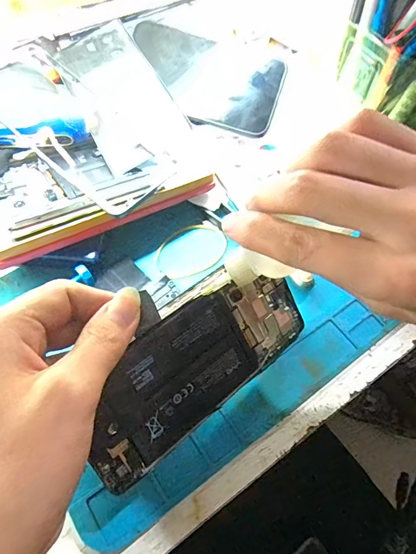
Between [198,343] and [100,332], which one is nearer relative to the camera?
[100,332]

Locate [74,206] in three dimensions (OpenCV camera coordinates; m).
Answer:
(-0.097, -0.051, 0.283)

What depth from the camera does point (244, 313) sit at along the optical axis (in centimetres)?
24.7

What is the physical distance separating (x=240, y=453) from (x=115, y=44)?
1.170 ft

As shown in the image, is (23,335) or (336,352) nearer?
(23,335)

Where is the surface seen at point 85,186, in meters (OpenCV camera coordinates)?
(-0.085, -0.063, 0.271)

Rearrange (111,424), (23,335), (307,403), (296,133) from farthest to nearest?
(296,133) → (307,403) → (111,424) → (23,335)

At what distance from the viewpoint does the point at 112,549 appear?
8.31 inches

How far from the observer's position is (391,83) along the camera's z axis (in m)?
0.29

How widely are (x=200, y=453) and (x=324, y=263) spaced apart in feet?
0.47

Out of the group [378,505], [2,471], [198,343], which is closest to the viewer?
[2,471]

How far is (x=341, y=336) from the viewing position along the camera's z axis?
27.9cm

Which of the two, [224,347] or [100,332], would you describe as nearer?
[100,332]

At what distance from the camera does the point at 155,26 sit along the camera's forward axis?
353 mm

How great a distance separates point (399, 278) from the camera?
0.15 m

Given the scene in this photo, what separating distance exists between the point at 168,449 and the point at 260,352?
0.08 m

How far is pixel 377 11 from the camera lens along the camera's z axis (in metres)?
0.28

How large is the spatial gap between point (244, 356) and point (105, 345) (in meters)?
0.10

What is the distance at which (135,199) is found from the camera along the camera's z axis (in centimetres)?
28.1

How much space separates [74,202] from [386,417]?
108.0cm

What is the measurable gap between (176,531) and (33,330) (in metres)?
0.14

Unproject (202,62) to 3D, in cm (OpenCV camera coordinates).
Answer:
(-0.5, -19.8, 35.8)

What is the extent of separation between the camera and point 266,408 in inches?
9.90
